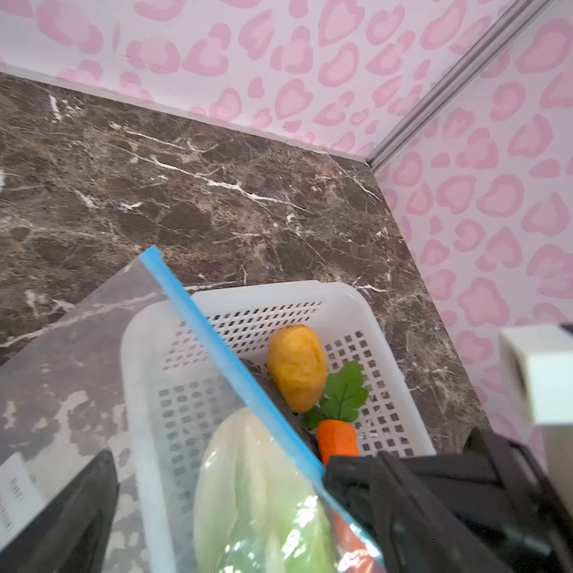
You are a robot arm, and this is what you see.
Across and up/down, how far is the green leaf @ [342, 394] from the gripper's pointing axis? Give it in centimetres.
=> 11.5 centimetres right and 16.9 centimetres down
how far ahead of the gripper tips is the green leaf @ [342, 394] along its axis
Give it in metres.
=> ~0.202 metres
